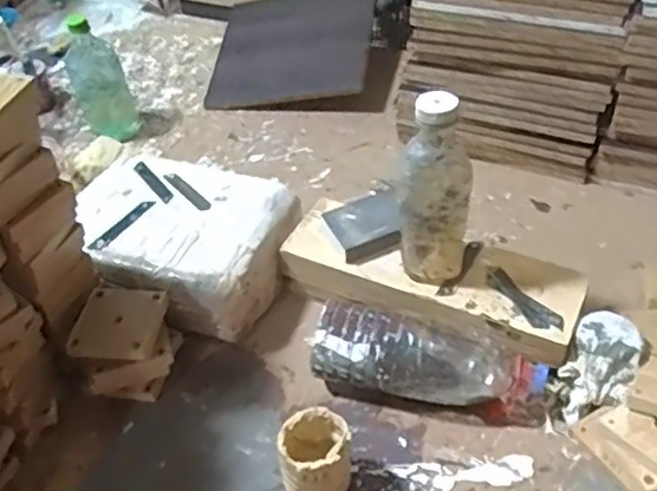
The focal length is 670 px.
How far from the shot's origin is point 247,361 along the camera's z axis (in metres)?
0.766

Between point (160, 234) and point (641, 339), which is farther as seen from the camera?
point (160, 234)

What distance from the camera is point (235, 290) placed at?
73.8 centimetres

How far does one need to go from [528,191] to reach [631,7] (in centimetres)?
26.8

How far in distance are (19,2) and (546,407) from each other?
4.398ft

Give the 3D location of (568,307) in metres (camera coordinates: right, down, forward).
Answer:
(0.253, 0.065, 0.706)

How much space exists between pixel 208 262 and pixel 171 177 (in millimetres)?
166

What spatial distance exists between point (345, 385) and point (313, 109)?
54.9 cm

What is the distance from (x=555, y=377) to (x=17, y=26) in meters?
1.235

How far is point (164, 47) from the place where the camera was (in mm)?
1295

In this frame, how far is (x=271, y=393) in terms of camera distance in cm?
73.5

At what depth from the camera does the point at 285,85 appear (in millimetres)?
1119

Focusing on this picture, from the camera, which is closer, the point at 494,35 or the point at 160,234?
the point at 160,234

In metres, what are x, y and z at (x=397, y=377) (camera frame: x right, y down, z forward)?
(0.069, 0.132, 0.674)

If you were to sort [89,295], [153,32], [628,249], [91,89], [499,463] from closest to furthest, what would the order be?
1. [499,463]
2. [89,295]
3. [628,249]
4. [91,89]
5. [153,32]

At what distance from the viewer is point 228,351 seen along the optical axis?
0.776 metres

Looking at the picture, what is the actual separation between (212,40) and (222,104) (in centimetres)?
23.1

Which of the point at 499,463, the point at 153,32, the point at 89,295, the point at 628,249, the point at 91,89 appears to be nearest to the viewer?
the point at 499,463

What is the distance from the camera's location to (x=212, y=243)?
0.767 m

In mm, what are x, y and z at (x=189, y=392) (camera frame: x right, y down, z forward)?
(-152, 161, 737)

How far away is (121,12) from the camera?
54.28 inches

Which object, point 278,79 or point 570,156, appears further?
point 278,79

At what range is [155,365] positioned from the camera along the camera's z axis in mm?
708
